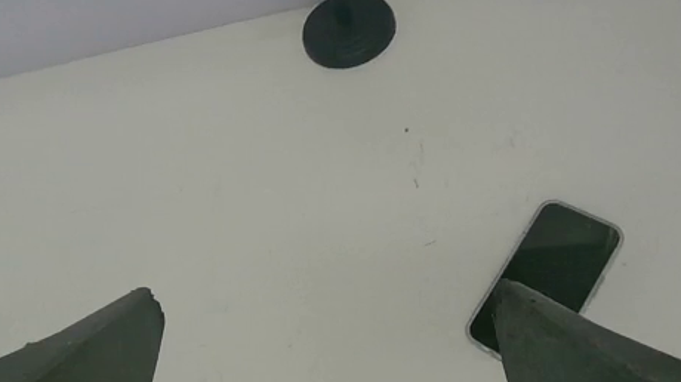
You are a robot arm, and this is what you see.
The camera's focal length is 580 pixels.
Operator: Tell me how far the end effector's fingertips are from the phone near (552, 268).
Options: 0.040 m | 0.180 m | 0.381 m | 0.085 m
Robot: 0.381 m
